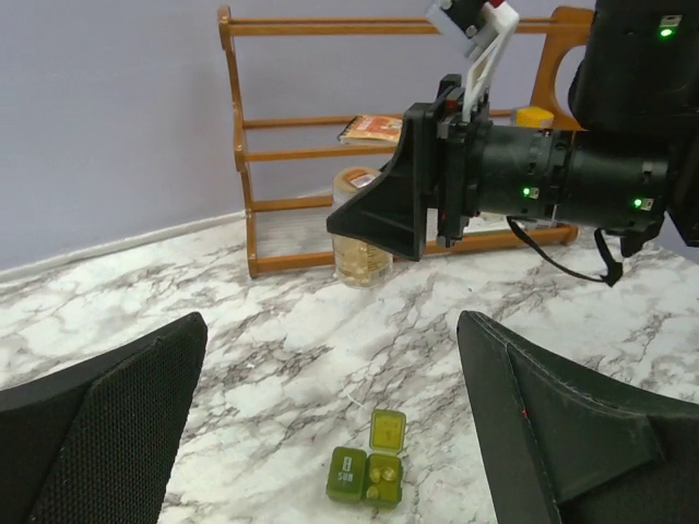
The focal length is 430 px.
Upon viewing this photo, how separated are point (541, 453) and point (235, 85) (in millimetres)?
588

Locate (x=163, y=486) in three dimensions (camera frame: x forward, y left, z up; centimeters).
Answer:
(11.4, 5.1, -5.9)

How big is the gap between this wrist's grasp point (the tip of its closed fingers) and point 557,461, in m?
0.084

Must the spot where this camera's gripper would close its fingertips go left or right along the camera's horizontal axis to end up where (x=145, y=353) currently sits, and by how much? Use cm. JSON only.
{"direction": "left", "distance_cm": 4.4}

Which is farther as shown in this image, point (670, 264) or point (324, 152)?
point (670, 264)

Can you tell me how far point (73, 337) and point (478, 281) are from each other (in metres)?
0.507

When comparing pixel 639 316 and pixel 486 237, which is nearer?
pixel 639 316

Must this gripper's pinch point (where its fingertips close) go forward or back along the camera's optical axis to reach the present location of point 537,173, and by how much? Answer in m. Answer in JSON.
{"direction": "forward", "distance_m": 0.098}

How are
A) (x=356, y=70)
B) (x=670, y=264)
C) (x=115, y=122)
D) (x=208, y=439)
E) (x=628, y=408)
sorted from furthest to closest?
1. (x=356, y=70)
2. (x=670, y=264)
3. (x=115, y=122)
4. (x=208, y=439)
5. (x=628, y=408)

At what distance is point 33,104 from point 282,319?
0.405 meters

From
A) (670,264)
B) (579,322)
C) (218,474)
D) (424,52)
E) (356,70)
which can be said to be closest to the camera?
(218,474)

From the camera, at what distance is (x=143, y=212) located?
26.00 inches

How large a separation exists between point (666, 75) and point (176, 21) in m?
0.567

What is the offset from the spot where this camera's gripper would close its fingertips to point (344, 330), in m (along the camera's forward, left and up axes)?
(0.357, 0.003, -0.055)

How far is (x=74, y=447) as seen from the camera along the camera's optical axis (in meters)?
0.077

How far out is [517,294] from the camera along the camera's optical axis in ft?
1.861

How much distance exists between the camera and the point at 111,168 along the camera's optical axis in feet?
1.984

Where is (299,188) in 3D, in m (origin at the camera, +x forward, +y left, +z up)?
(0.761, 0.095, 0.141)

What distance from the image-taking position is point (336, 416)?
1.349ft

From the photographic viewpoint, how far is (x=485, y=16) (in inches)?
8.85

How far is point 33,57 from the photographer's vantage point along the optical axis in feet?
1.635

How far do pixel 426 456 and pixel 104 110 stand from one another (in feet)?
1.892

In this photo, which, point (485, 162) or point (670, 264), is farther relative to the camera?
point (670, 264)

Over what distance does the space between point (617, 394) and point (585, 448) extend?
0.042ft

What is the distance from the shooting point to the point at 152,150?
62.1cm

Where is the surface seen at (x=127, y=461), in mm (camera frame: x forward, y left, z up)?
(95, 51, -43)

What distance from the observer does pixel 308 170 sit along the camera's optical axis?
0.753 m
